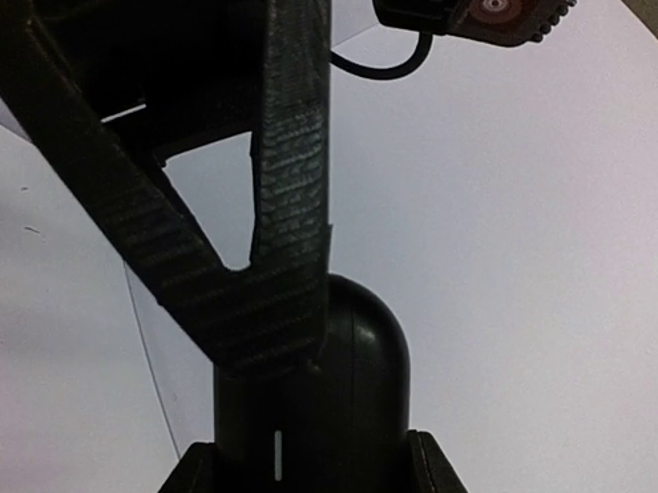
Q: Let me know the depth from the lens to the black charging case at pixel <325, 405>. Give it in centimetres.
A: 7.9 cm
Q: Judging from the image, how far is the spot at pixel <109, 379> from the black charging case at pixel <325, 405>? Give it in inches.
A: 20.3 in
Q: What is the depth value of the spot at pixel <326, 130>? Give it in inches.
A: 2.4 in
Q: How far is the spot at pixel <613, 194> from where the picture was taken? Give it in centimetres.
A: 50.4 cm
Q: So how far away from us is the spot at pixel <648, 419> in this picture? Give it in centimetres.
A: 42.6 cm
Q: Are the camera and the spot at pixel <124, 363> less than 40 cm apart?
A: no
